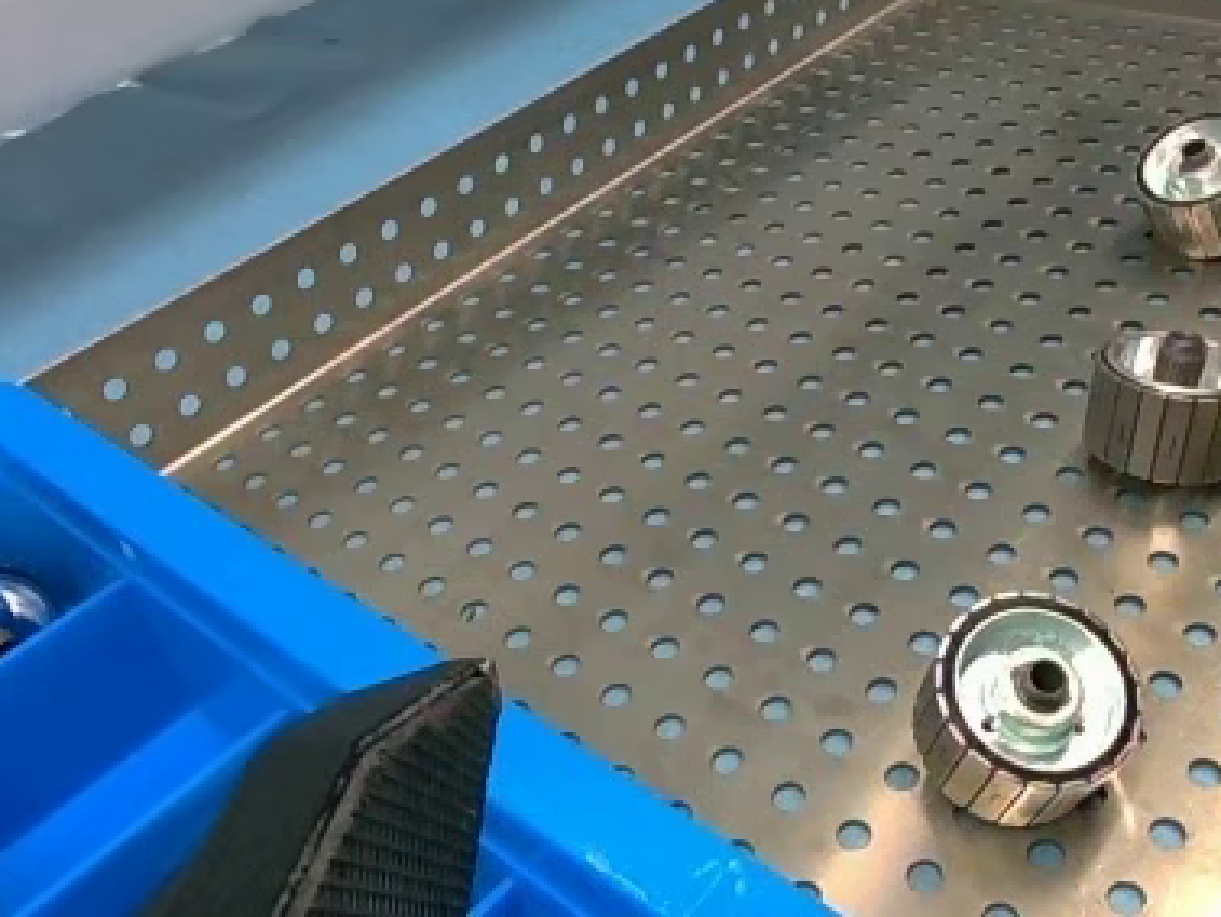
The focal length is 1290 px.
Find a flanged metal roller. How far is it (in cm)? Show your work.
Location: (1170, 390)
Edges: (1156, 480), (1186, 330)
Size in the image = sqrt((1186 - 1156)^2 + (480 - 330)^2) = 153 px
True size ≈ 3.6 cm
Depth = focal length * true size / size in the image = 1290 * 3.6 / 153 = 30.4 cm
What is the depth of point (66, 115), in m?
0.563
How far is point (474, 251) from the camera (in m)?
0.424
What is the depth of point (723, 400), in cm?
35.3
